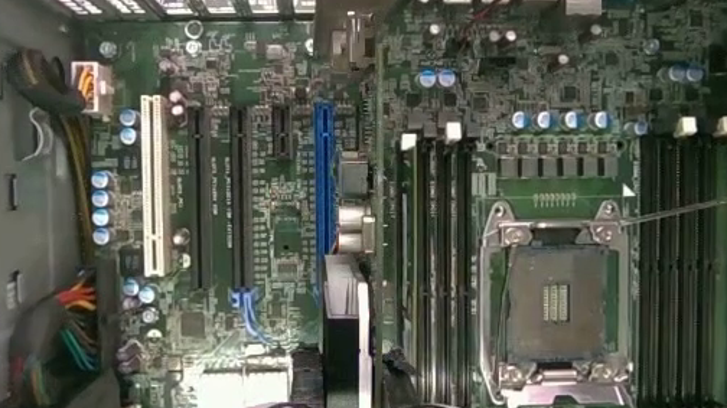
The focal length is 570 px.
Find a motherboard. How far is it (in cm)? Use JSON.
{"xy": [508, 162], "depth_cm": 27.6}
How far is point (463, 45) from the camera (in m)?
0.27
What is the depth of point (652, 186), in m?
0.28
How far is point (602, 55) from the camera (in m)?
0.28
